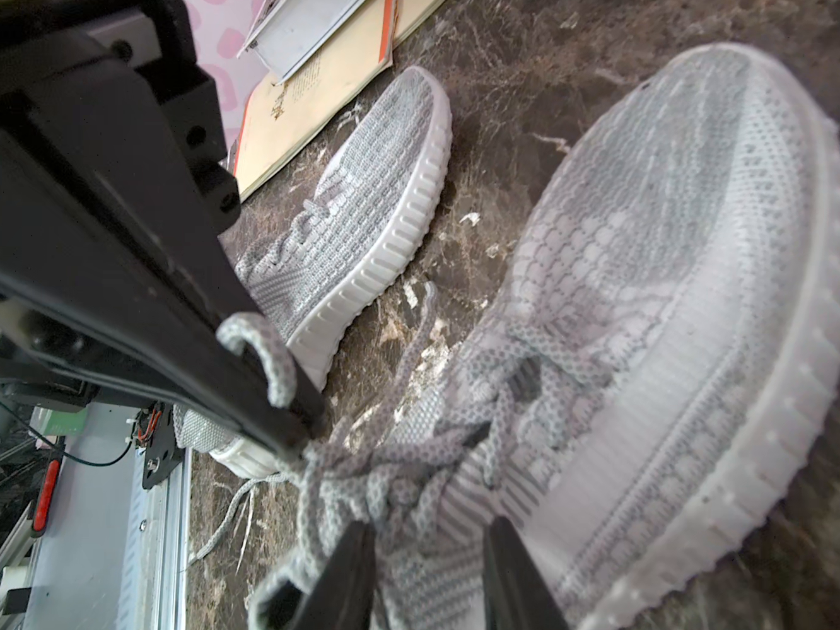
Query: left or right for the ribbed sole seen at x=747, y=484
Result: Pretty sure it's right.
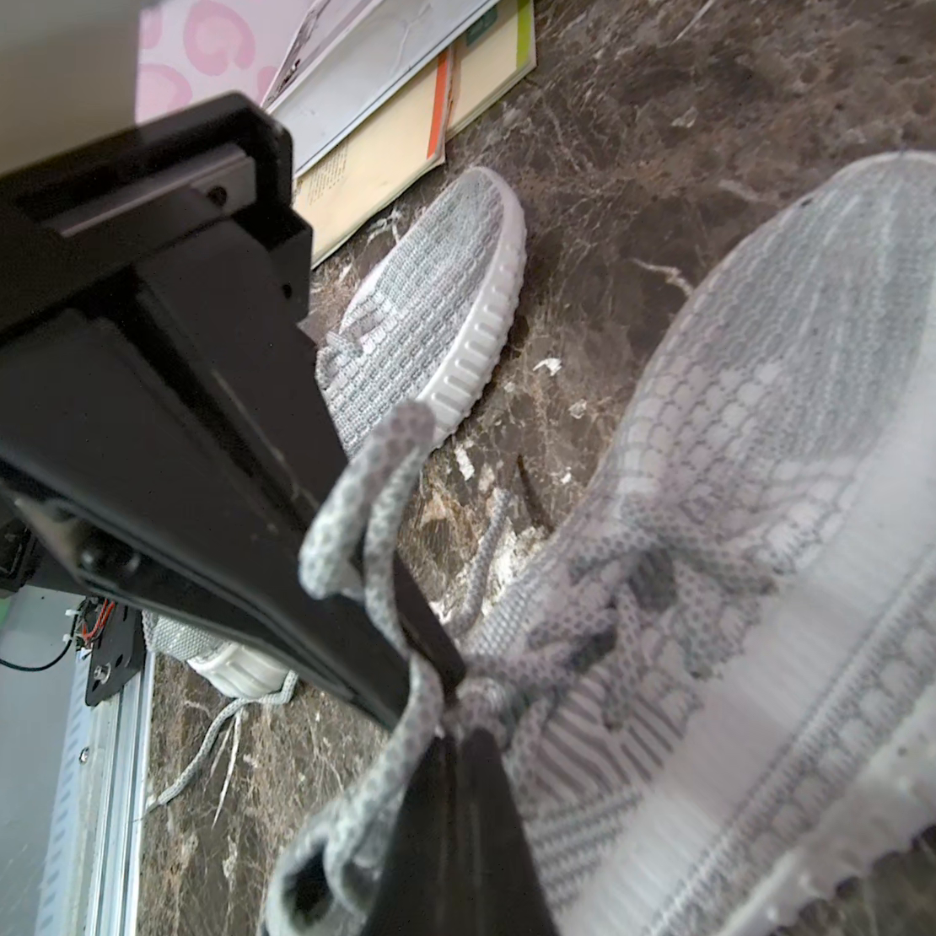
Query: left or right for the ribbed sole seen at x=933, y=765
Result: Pretty sure it's right.
